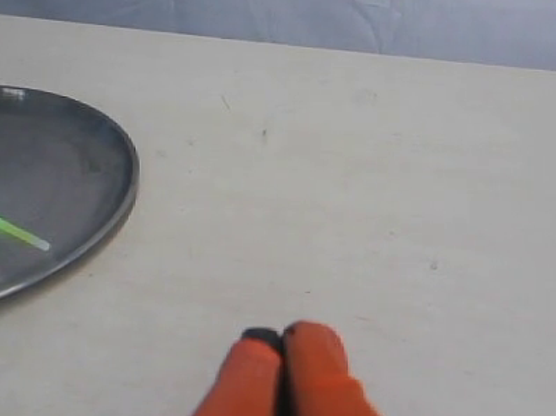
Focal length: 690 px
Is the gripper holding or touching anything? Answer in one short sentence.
The gripper doesn't appear to be holding anything.
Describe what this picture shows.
A gripper with orange-red fingertips is over a pale, lightly marked tabletop, with part of a round dark grey metal tray holding a thin green object at the left.
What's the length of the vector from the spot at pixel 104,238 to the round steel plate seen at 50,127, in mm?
144 mm
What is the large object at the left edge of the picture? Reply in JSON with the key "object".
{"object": "round grey metal tray"}
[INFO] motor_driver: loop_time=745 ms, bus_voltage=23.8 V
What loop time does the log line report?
745 ms
